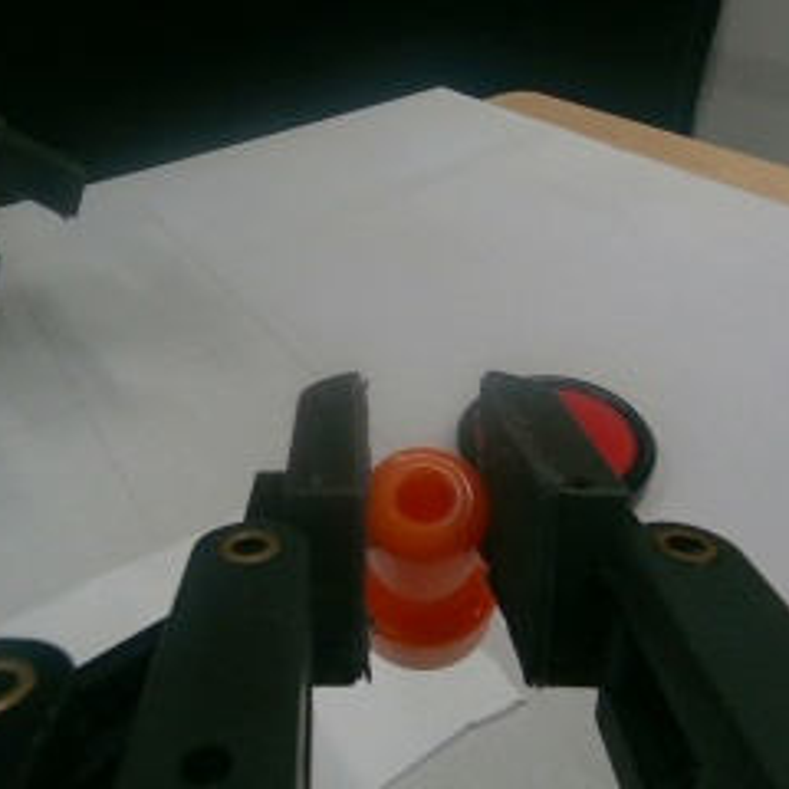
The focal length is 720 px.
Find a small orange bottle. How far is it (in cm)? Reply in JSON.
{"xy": [432, 603], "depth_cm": 9.7}
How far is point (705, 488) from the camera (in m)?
0.25
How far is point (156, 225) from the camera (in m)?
0.45
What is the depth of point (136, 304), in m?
0.37
